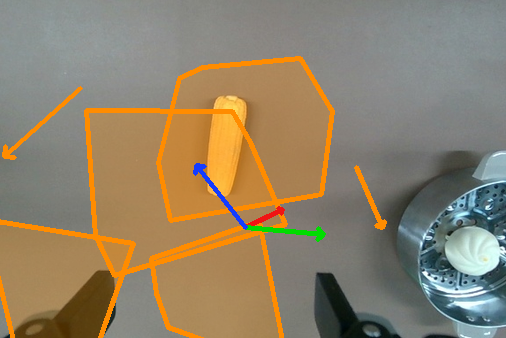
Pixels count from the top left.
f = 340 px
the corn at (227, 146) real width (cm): 5
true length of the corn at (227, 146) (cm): 16
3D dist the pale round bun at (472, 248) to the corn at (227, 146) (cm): 42
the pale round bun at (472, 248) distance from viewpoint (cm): 54
